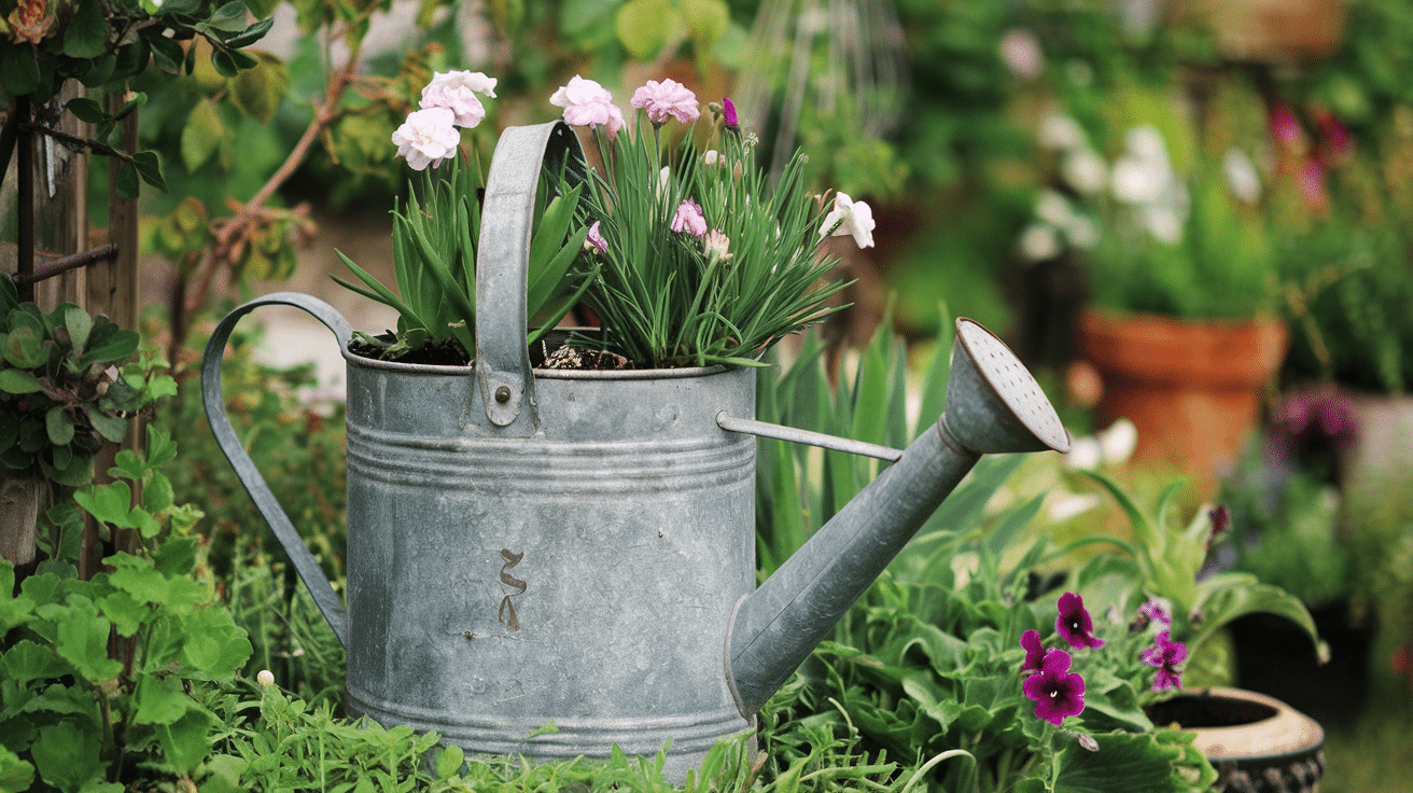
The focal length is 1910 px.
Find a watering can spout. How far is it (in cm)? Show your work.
Position in the image: (886, 515)
Endpoints: (730, 687), (1024, 367)
Span in the image = √((1024 - 730)² + (687 - 367)²) = 435 px
Actual span ≈ 21.9 cm
Depth = focal length · actual span / span in the image = 1910 · 21.9 / 435 = 96.2 cm
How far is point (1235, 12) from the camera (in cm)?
262.6
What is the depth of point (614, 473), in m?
0.968
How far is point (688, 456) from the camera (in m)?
0.983
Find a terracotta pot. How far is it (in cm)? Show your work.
Position in the image: (1183, 381)
Endpoints: (1081, 348), (1259, 411)
Span in the image = √((1259 - 1081)² + (411 - 348)²) = 189 px
Actual span ≈ 22.6 cm
Depth = focal length · actual span / span in the image = 1910 · 22.6 / 189 = 228.4 cm
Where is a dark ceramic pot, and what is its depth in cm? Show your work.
Position in the image: (1249, 739)
Endpoints: (1149, 706), (1323, 771)
Span in the image = √((1323 - 1149)² + (771 - 706)²) = 186 px
Actual span ≈ 11.4 cm
Depth = focal length · actual span / span in the image = 1910 · 11.4 / 186 = 117.1 cm
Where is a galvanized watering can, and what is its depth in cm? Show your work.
Position in the image: (591, 526)
Endpoints: (273, 526), (1064, 448)
Span in the image = √((1064 - 273)² + (526 - 448)²) = 795 px
Actual span ≈ 40.8 cm
Depth = focal length · actual span / span in the image = 1910 · 40.8 / 795 = 98.0 cm
